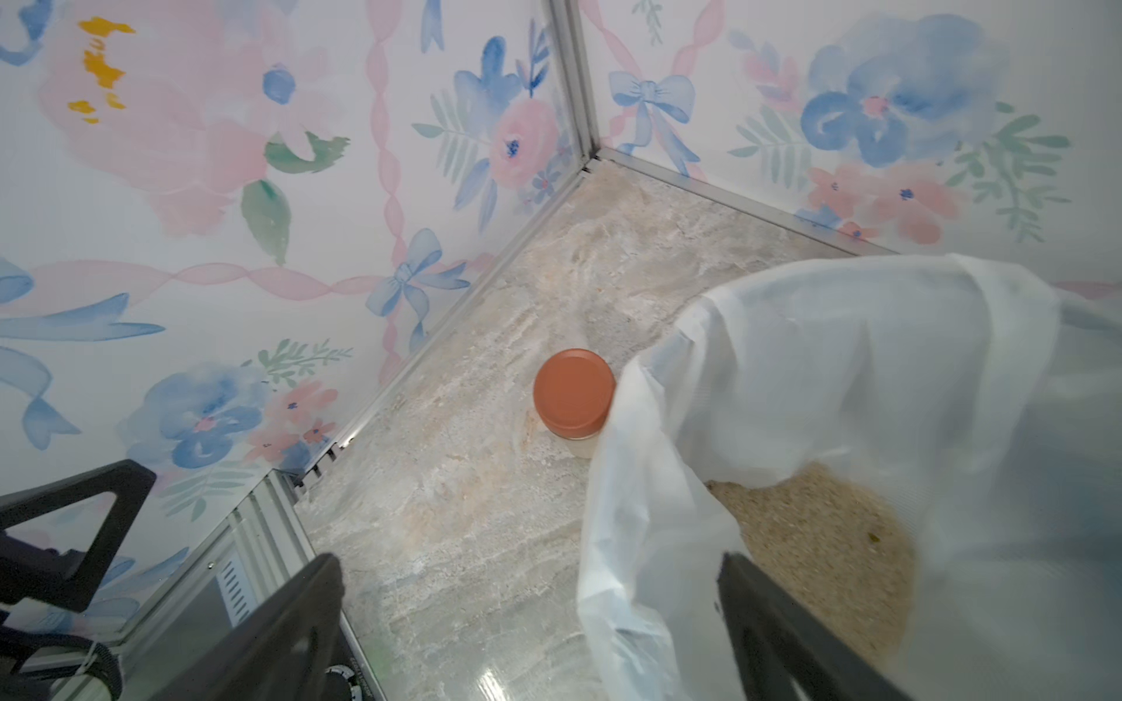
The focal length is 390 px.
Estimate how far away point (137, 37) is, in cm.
30.5
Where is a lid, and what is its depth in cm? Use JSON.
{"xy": [574, 385], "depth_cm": 38.6}
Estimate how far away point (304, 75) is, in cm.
39.3
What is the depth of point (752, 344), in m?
0.207
